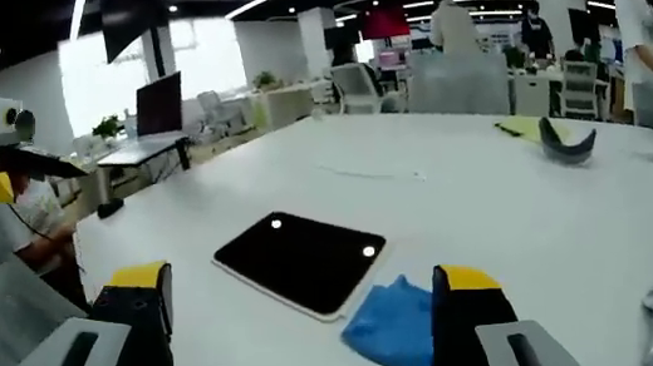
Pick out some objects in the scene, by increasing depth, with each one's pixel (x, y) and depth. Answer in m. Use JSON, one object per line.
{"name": "black tablet", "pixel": [313, 266], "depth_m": 0.334}
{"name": "office chair", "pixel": [458, 83], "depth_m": 0.940}
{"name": "black monitor", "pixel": [158, 103], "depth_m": 0.967}
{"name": "office chair", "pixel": [358, 93], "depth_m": 2.211}
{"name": "green potted plant", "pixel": [109, 127], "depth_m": 2.386}
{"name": "office chair", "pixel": [224, 119], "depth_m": 4.257}
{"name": "green potted plant", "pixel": [265, 80], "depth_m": 4.475}
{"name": "black monitor", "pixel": [417, 43], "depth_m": 5.999}

